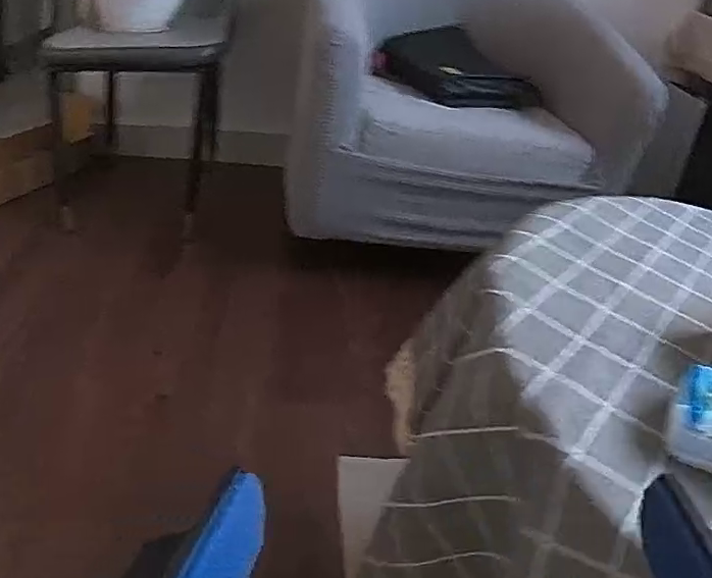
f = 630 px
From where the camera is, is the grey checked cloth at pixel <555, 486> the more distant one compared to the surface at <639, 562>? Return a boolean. true
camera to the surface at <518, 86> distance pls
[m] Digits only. 1.310
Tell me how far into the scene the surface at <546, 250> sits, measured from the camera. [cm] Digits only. 38.3
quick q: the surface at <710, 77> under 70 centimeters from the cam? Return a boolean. false
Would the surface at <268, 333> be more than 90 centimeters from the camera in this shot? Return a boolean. true
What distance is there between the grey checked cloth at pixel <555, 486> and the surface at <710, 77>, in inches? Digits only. 65.5
